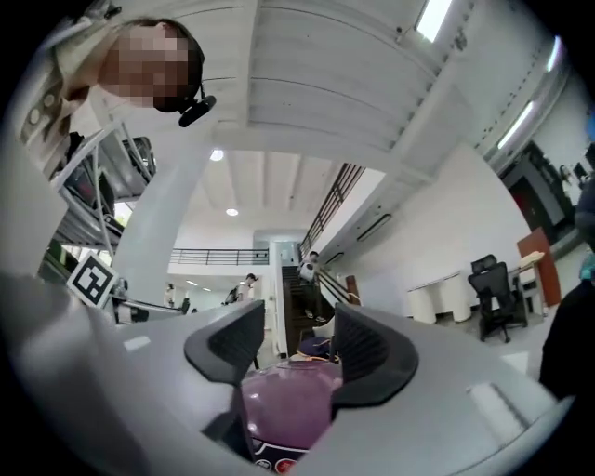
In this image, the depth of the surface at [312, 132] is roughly 1.41 m.
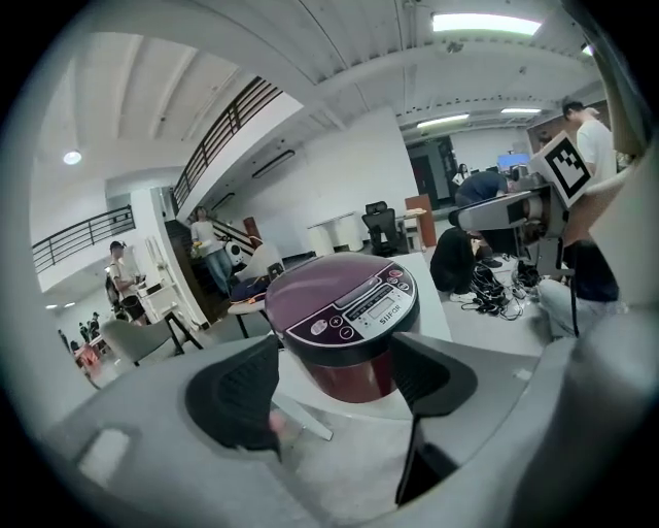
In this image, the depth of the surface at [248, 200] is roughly 3.93 m.
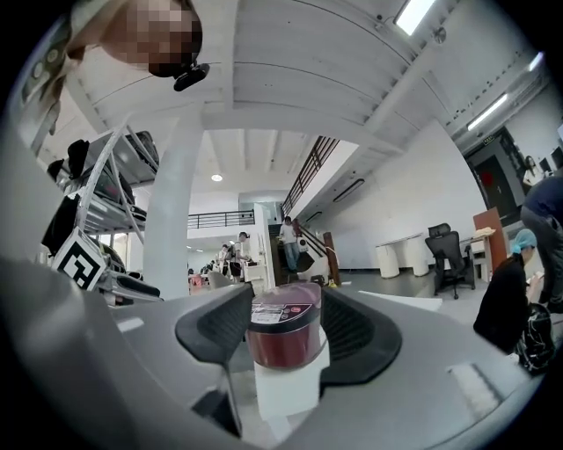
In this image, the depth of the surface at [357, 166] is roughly 2.76 m.
